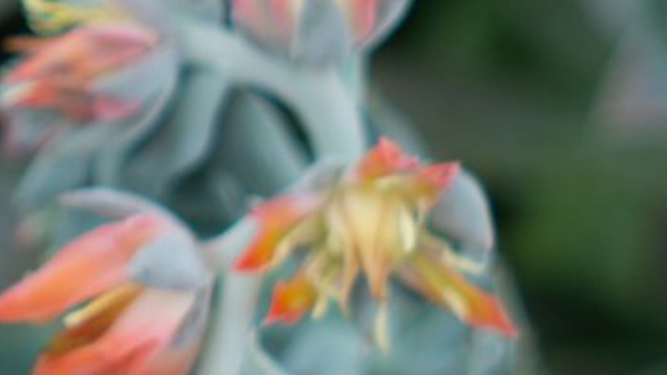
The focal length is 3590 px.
**Teleop here, how wide is the coral flower at (367,242) so I can set the jaws (inches)? Return JSON.**
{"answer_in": 0.6}

**what is distance of the coral flower at (367,242) to the camera
In inches, please. Return JSON.**
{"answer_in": 9.4}

